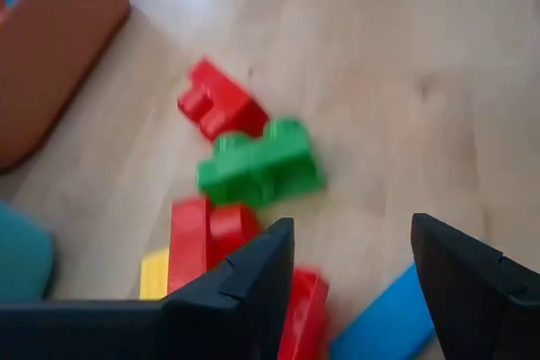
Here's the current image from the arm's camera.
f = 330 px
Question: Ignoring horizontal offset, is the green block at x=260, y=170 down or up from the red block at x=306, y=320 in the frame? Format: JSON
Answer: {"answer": "up"}

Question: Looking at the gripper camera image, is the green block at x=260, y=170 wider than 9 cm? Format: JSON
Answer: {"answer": false}

